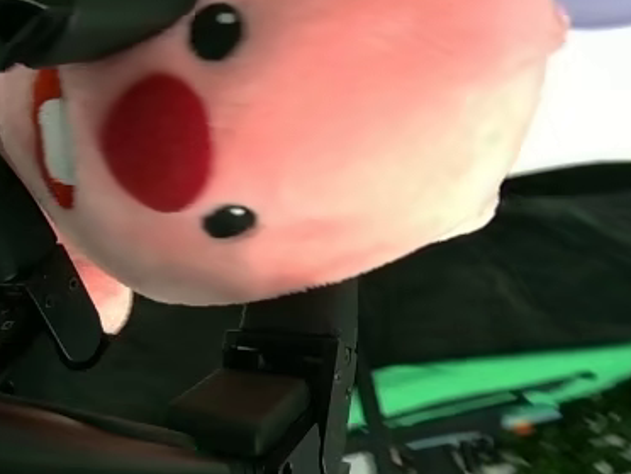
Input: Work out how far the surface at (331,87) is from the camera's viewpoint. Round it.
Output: 10 cm
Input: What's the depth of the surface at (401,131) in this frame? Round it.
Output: 10 cm
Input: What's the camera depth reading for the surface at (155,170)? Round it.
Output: 10 cm
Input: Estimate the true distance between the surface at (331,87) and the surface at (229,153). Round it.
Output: 2 cm
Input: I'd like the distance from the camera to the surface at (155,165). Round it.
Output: 10 cm
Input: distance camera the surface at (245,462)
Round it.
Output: 10 cm
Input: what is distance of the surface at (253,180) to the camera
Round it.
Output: 10 cm
